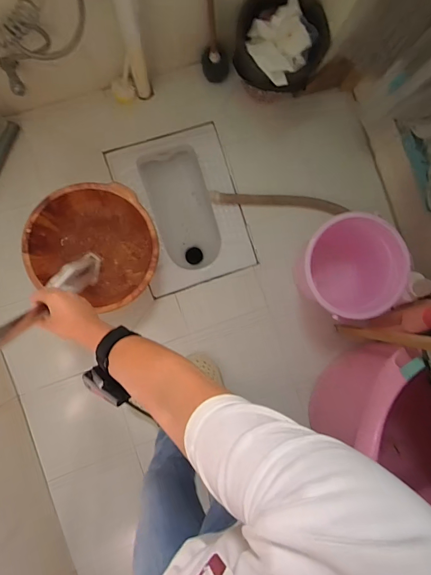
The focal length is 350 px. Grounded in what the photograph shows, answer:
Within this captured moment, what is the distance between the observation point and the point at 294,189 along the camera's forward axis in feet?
4.978

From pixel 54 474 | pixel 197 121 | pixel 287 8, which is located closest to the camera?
pixel 287 8

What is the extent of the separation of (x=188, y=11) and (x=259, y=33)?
0.231 metres

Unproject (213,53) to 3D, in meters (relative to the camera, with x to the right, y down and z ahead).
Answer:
(-0.008, -0.806, 1.203)

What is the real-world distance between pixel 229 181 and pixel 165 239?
35.2cm

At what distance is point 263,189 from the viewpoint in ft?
5.025

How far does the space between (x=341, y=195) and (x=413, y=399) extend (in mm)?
863

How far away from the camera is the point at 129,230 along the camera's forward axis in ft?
3.925

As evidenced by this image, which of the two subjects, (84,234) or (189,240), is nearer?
(84,234)

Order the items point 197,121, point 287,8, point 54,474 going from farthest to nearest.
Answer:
1. point 197,121
2. point 54,474
3. point 287,8

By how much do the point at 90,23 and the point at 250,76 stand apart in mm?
490

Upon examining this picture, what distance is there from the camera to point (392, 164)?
48.92 inches

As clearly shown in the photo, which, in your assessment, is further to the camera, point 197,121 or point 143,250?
point 197,121

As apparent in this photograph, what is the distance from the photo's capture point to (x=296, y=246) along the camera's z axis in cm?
130.0

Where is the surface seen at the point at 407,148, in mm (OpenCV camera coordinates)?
(625, -454, 1133)

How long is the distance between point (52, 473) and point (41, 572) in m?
0.276

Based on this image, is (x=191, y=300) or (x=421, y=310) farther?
(x=191, y=300)

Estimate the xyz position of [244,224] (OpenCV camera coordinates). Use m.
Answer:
(0.110, -0.236, 1.313)

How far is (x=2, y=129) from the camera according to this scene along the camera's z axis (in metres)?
1.161

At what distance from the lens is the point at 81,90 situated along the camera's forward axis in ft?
4.035

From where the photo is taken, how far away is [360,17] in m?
1.053

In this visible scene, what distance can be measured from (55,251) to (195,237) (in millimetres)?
556

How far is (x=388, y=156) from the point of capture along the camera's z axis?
4.069 ft
